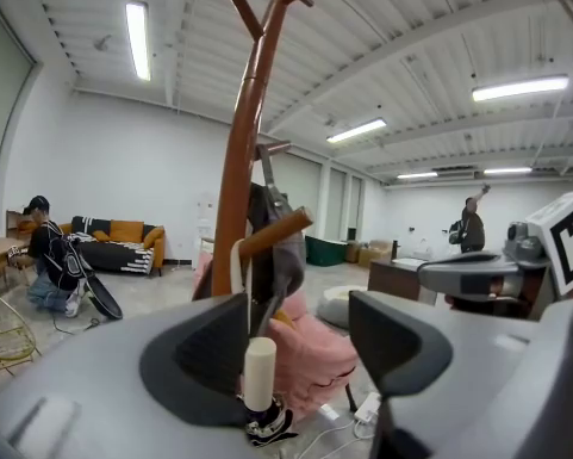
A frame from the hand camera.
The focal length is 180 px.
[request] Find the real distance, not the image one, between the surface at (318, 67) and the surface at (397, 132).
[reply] approximately 2.1 m
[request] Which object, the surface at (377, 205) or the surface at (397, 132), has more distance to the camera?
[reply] the surface at (377, 205)
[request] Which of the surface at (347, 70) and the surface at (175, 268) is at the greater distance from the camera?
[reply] the surface at (175, 268)
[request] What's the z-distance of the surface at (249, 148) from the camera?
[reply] approximately 0.2 m
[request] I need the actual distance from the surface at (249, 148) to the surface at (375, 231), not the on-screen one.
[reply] approximately 5.5 m
